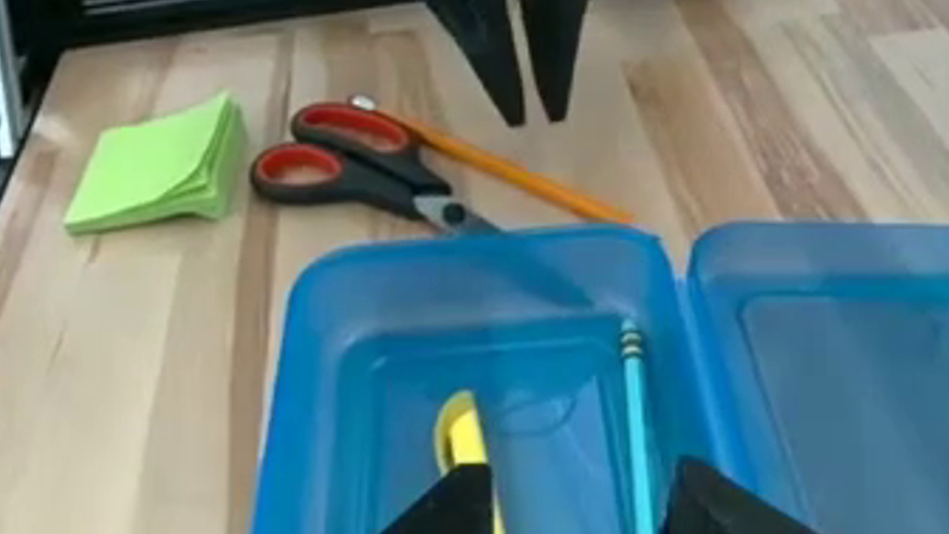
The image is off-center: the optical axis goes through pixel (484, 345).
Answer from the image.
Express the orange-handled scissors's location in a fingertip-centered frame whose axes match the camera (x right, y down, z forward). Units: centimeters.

(-7.7, -11.0, 32.5)

